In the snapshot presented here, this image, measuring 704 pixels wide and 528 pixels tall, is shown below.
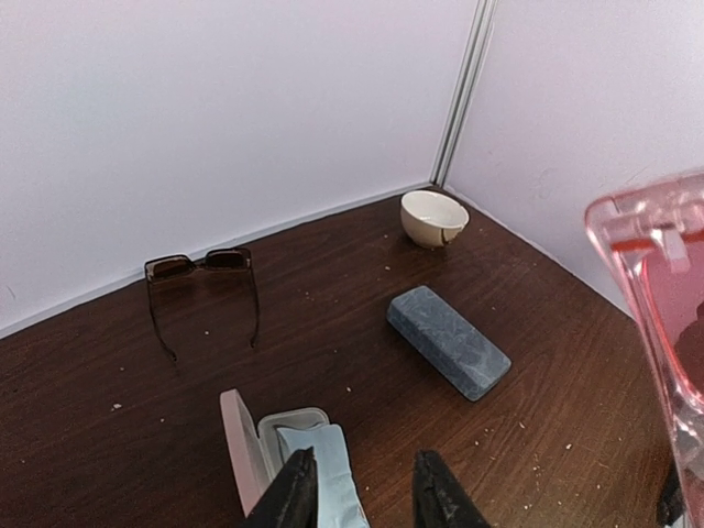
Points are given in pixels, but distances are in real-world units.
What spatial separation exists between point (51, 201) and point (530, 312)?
687 mm

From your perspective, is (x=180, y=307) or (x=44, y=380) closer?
(x=44, y=380)

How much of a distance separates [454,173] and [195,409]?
76.2 cm

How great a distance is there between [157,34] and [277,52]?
17.0 cm

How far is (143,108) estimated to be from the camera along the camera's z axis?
0.358 meters

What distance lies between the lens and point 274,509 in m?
0.062

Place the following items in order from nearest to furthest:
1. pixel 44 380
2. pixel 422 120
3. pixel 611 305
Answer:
pixel 44 380 < pixel 611 305 < pixel 422 120

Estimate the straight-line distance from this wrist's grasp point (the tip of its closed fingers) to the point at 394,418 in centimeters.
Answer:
29.5

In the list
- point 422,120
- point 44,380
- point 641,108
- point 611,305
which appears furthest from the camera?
point 422,120

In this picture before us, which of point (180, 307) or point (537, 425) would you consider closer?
point (537, 425)

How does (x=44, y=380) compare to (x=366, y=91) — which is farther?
(x=366, y=91)

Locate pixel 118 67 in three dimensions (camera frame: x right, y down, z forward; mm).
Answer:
(-271, -231, 307)

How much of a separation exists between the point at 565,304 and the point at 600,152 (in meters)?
0.299

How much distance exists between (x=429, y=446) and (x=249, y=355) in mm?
219

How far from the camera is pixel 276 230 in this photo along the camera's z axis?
591mm

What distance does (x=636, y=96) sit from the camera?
1.578 ft

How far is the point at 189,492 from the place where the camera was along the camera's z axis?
0.268 metres

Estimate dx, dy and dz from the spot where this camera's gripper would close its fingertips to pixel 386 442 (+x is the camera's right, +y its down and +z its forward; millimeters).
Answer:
(24, 115, 252)

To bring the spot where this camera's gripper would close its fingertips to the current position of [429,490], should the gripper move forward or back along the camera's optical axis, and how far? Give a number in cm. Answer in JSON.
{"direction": "back", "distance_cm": 2.0}

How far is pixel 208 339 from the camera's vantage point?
0.403 m

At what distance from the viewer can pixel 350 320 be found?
18.34 inches

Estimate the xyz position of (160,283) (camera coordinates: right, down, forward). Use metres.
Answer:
(-0.271, 0.011, 0.449)

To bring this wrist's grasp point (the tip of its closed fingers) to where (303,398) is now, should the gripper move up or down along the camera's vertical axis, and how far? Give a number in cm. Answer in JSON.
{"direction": "down", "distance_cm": 7.6}

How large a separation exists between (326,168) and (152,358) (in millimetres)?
420

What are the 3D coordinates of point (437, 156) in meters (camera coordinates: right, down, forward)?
(0.181, -0.283, 0.843)

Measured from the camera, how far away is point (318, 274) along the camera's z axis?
0.525 metres

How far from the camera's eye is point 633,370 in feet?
1.551
